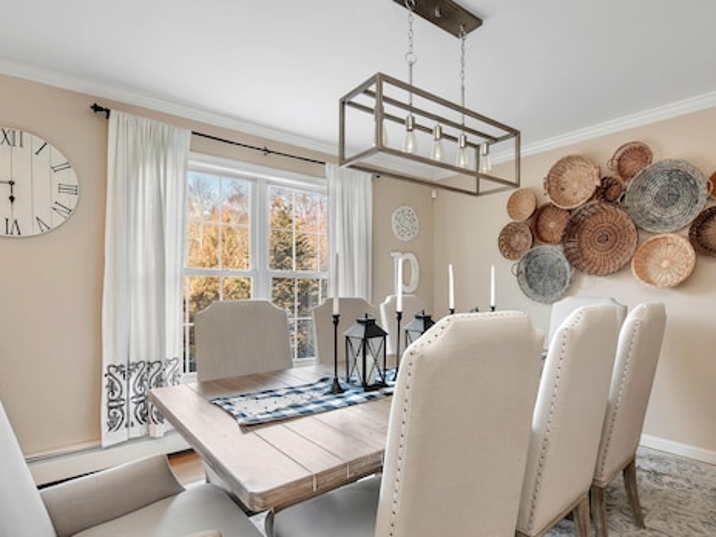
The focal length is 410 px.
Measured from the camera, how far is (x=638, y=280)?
284 centimetres

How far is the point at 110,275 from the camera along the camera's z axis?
9.18 ft

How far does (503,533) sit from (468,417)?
1.51ft

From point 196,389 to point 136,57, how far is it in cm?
192

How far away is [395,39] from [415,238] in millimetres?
2428

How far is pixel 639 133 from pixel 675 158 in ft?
1.07

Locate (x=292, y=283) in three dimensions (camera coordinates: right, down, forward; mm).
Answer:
(-555, 140, 3684)

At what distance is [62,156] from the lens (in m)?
2.76

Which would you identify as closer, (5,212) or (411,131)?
(411,131)

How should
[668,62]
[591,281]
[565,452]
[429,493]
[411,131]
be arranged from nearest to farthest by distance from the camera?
[429,493]
[565,452]
[411,131]
[668,62]
[591,281]

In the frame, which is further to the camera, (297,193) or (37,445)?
(297,193)

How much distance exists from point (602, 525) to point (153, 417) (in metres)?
2.77

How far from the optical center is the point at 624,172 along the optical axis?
295 centimetres

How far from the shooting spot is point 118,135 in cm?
287

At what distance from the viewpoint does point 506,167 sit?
3.90 meters

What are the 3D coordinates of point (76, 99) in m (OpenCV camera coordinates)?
(-1.74, -1.04, 2.83)

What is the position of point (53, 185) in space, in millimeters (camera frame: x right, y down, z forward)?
(-1819, -487, 2719)

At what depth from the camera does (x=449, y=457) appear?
32.3 inches

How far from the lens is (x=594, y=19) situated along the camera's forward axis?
6.27 feet

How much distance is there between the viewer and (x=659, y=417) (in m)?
2.71

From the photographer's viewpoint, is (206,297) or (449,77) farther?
(206,297)

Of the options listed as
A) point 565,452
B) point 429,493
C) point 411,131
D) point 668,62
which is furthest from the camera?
point 668,62

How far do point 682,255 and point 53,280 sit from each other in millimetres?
4079
